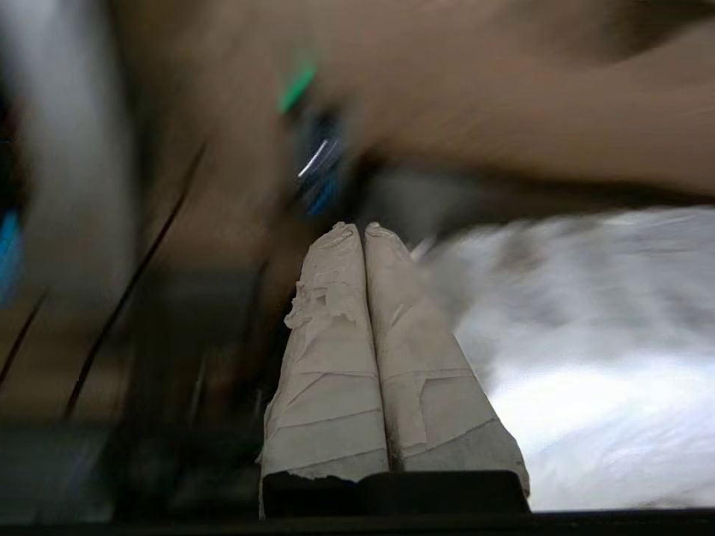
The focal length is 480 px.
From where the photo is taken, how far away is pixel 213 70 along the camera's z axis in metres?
0.758

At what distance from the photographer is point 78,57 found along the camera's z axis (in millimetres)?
503

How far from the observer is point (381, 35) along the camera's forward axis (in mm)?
793

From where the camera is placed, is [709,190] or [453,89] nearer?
[453,89]

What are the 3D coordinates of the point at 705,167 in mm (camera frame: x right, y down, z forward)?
(887, -256, 1292)

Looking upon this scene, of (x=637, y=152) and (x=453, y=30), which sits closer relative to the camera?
(x=453, y=30)

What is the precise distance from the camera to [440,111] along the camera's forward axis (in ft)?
3.103

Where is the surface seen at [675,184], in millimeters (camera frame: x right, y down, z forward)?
(837, -220, 1332)

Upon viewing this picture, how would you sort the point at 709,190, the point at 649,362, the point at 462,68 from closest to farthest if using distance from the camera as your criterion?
the point at 649,362 < the point at 462,68 < the point at 709,190

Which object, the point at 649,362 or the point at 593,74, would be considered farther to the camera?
the point at 593,74

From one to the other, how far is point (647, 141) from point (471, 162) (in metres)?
0.438

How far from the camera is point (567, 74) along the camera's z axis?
37.79 inches

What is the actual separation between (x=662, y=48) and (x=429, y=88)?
0.477m

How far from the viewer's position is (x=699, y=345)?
69.0 cm

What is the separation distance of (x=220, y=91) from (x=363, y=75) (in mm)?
248

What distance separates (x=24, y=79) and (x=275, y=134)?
43.4 cm

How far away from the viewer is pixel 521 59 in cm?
90.8

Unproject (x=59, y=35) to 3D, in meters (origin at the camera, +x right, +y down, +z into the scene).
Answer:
(-0.316, -0.248, 0.483)

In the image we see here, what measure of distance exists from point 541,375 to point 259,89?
0.617m

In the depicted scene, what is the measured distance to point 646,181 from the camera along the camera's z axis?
128.7cm

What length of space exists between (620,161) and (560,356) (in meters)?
0.781

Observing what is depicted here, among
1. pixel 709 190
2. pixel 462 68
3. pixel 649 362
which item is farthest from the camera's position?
pixel 709 190

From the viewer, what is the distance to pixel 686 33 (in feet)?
3.164
